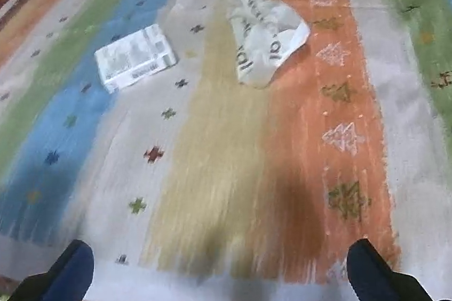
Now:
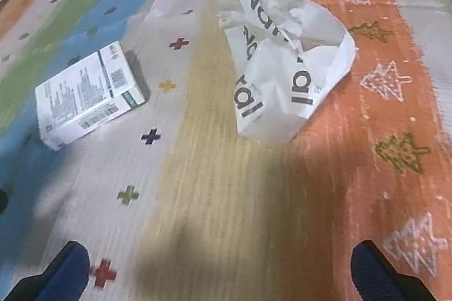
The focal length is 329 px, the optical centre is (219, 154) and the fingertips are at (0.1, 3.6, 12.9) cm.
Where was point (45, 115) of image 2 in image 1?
[105, 69]
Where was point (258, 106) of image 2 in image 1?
[250, 64]
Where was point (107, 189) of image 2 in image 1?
[153, 112]
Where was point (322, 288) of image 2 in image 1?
[286, 156]
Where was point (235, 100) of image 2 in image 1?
[236, 60]
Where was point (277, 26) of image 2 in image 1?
[263, 17]
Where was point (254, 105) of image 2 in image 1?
[248, 63]
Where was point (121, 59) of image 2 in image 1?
[160, 35]
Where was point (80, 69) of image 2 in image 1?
[130, 40]
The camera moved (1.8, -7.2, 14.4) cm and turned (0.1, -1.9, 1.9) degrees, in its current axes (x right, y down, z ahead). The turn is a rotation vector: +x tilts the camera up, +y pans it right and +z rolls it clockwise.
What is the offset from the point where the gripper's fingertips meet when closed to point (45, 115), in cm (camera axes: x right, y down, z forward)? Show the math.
Same point in image 1: (105, 69)
Lens distortion: too large to triangulate
Depth: about 27.0 cm
Right of the camera: about -16.0 cm
Down from the camera: about -3.6 cm
From the fingertips = (right, down, depth) - fingertips = (-16.0, -3.6, 27.0) - (0.1, 3.6, 12.9) = (-16.1, -7.2, 14.1) cm
Would the fingertips close on that exact spot? no
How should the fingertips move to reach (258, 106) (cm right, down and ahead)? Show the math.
Same point in image 1: (250, 64)
Lens distortion: too large to triangulate
Depth: about 21.5 cm
Right of the camera = (x - centre x) * depth / focal length = (258 - 219) * 21.5 / 329 = 2.5 cm
Down from the camera = (y - centre y) * depth / focal length = (106 - 154) * 21.5 / 329 = -3.1 cm
From the fingertips = (right, down, depth) - fingertips = (2.5, -3.1, 21.5) - (0.1, 3.6, 12.9) = (2.4, -6.7, 8.6) cm
Would the fingertips close on that exact spot? no
